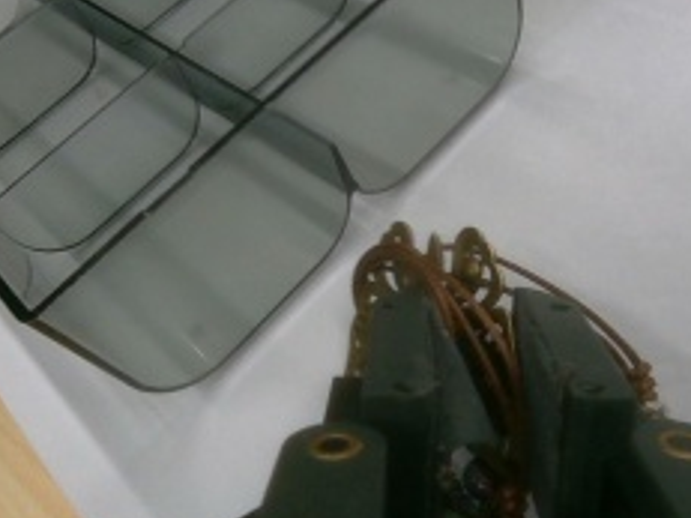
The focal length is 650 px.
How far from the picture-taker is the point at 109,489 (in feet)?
0.434

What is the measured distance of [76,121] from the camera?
206 millimetres

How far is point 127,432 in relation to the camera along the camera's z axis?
0.139 m

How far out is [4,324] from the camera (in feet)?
0.557

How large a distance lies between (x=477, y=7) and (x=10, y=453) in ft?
0.517

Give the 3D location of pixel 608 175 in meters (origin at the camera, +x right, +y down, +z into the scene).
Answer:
(0.059, -0.019, 0.141)

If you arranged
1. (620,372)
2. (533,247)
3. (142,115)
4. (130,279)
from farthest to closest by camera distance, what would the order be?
1. (142,115)
2. (533,247)
3. (130,279)
4. (620,372)

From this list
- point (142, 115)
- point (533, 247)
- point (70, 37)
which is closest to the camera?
point (533, 247)

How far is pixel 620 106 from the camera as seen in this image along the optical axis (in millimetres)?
150

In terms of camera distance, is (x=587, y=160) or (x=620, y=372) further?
(x=587, y=160)

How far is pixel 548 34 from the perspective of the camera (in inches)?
6.68

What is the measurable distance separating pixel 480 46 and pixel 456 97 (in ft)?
0.041

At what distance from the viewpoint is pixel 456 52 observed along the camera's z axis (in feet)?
0.474

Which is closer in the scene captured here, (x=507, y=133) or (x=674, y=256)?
(x=674, y=256)

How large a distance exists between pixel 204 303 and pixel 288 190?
0.028 metres

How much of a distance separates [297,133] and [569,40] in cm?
8.5

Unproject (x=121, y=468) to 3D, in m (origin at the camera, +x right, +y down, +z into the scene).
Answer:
(-0.045, 0.043, 0.135)

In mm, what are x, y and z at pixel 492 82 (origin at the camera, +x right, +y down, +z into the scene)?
(36, -43, 160)

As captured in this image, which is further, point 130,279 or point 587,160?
point 587,160

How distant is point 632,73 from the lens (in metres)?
0.154

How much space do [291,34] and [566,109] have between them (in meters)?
0.082

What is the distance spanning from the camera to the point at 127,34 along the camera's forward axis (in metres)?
0.186

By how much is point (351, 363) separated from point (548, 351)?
4.6cm
